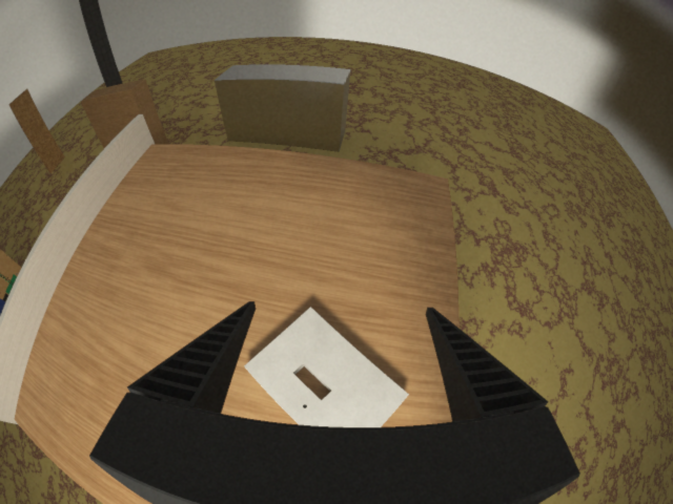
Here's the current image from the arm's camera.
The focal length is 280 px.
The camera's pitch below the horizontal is 57°.
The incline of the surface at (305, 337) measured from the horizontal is 0°.
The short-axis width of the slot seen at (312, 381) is 2.1 cm.
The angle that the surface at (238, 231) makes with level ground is 0°.
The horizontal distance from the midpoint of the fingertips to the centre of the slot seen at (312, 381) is 2.5 cm.
